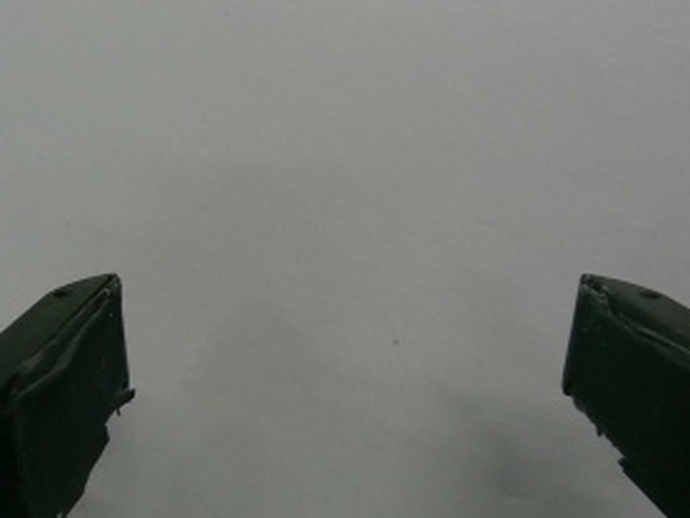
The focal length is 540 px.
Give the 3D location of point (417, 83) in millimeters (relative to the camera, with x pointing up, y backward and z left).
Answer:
(58, -184, -24)

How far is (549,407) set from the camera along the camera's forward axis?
12.6 centimetres

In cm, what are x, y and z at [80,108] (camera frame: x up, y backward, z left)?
(4.7, -16.2, 8.2)

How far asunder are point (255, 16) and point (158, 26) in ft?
0.114

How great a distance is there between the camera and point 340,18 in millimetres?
200

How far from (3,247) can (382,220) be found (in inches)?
3.94

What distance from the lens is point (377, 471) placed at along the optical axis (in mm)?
113

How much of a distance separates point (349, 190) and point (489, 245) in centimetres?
4.1

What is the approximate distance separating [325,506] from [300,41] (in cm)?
15.1

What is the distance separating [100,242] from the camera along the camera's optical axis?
5.36 inches

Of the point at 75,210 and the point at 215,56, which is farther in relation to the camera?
the point at 215,56

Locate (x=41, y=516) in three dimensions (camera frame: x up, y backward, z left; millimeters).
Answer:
(-33, -64, 38)

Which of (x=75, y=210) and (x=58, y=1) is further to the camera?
(x=58, y=1)

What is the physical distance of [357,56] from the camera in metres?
0.189

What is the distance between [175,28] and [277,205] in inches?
3.41

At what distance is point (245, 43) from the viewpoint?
7.34 inches

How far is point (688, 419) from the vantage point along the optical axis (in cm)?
7.0

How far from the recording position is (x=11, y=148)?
150 mm

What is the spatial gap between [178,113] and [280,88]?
3.4 cm

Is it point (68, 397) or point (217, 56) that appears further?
point (217, 56)

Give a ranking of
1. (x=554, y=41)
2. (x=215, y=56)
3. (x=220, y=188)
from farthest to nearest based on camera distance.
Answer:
(x=554, y=41), (x=215, y=56), (x=220, y=188)

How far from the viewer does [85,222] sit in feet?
0.457

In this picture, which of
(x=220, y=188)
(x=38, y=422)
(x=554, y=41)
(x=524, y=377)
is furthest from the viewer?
(x=554, y=41)
